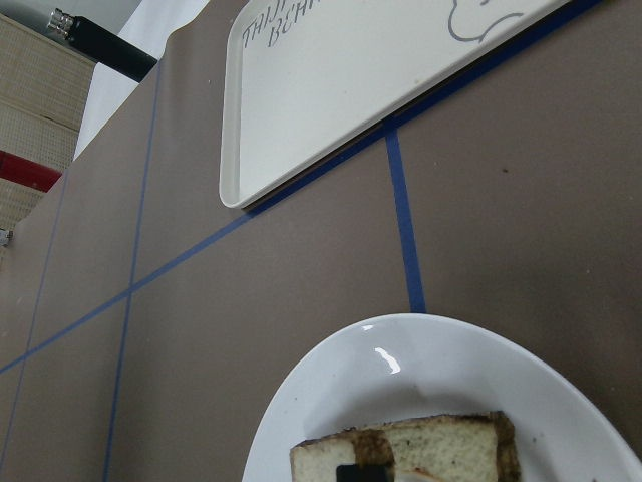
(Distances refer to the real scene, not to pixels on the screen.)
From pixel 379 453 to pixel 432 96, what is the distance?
0.230m

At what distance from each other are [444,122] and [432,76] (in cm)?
3.1

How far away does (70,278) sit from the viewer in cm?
76.1

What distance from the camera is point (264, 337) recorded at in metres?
0.361

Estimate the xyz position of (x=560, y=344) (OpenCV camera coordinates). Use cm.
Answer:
(10.8, 4.8, 21.0)

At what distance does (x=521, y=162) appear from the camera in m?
0.249

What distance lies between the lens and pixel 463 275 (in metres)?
0.254

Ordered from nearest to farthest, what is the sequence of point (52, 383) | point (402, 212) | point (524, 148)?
point (524, 148) → point (402, 212) → point (52, 383)

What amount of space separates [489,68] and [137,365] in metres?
0.440

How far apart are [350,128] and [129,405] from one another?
14.45 inches

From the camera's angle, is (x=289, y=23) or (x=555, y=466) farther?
(x=289, y=23)

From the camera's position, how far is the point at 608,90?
0.227 m

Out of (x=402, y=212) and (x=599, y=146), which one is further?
(x=402, y=212)

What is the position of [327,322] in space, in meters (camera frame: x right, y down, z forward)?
(0.004, 0.057, 0.317)

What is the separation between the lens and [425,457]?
0.690ft

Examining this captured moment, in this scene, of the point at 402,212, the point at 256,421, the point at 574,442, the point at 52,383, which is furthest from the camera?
the point at 52,383

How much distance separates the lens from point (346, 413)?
10.06 inches

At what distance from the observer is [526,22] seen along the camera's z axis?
0.263 metres

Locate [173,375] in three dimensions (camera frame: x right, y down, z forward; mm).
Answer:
(-142, 129, 441)

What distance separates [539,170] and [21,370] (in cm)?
89.8

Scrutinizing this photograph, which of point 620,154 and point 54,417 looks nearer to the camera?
point 620,154

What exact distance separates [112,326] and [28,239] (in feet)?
2.225

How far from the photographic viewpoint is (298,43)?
449mm
